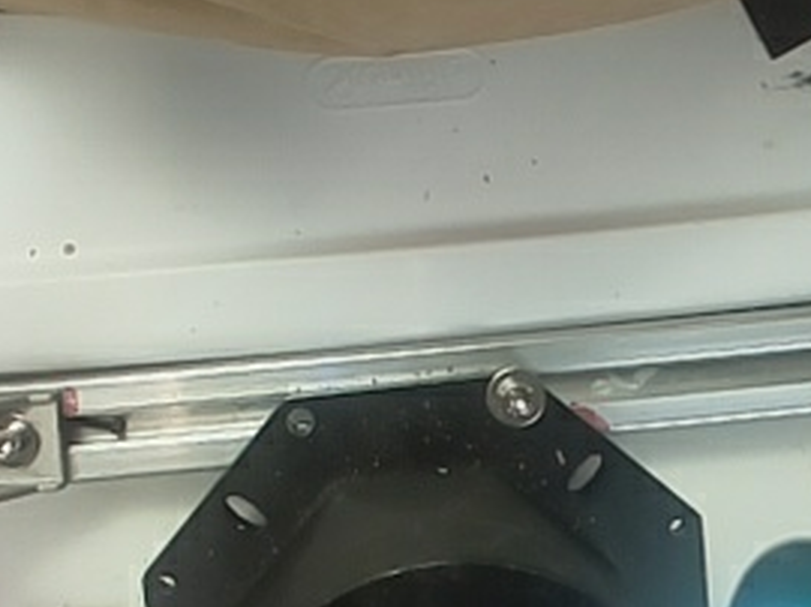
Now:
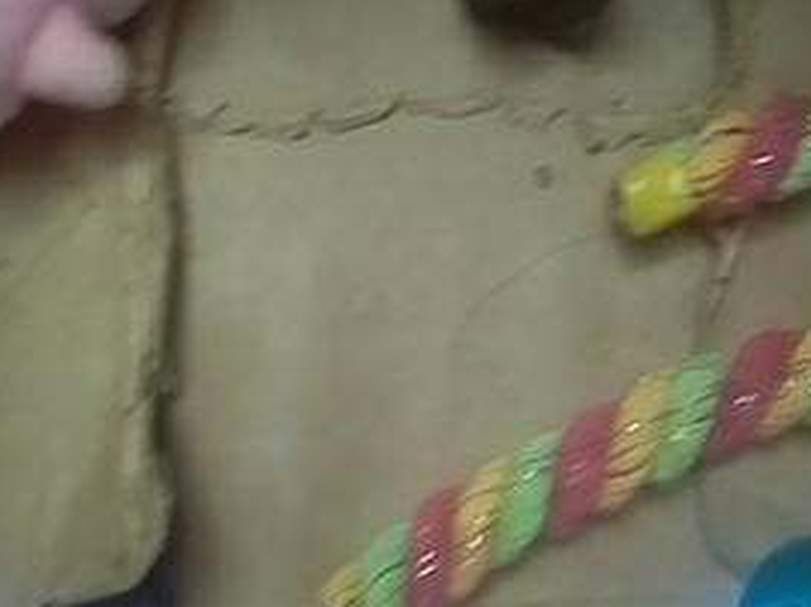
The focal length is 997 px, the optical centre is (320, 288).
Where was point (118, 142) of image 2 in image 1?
out of view
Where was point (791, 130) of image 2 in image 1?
out of view
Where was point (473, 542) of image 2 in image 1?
out of view
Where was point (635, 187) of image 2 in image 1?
out of view
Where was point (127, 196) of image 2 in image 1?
out of view
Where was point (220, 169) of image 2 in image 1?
out of view
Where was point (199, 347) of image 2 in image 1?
out of view
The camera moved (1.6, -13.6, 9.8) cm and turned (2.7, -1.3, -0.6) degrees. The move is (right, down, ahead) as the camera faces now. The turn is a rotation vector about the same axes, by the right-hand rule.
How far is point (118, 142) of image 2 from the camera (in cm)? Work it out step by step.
Match in image 1: out of view, so can't triangulate
Depth by eye ~ 18.8 cm
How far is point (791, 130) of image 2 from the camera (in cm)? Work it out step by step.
Match in image 1: out of view, so can't triangulate
Depth by eye ~ 16.8 cm
